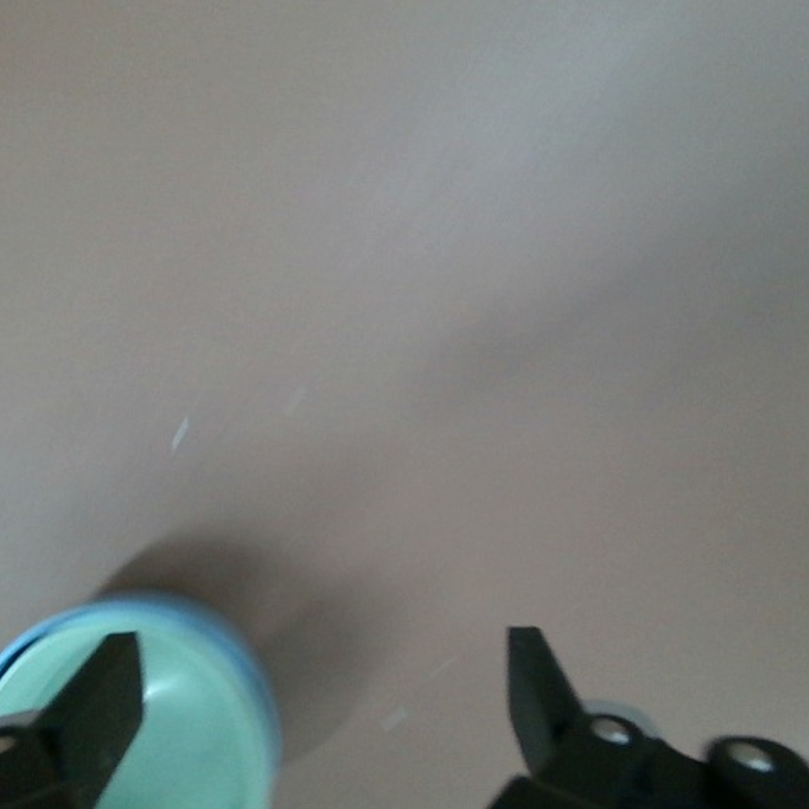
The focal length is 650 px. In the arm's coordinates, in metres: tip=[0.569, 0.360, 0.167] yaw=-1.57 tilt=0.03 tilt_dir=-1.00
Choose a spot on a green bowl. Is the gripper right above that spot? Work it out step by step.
Green bowl: at (172, 740)
Spot straight below the gripper: (337, 494)
Offset right in the image ≈ -0.079 m
Offset up in the image ≈ -0.109 m
Image right, in the arm's axes = (cos(yaw), sin(yaw)) = (cos(-1.57), sin(-1.57)) = (0.001, -1.000)
Image up, in the arm's axes = (-sin(yaw), cos(yaw)) = (1.000, 0.001)
Move = offset right * image right + offset up * image up = -0.079 * (0.001, -1.000) + (-0.109) * (1.000, 0.001) = (-0.109, 0.079) m
Goal = tip + move = (0.569, 0.360) + (-0.109, 0.079) = (0.460, 0.439) m
Length of the move = sqrt((-0.109)^2 + 0.079^2) = 0.135 m
Lined up (within 0.02 m)? 0.135 >= 0.02, so no
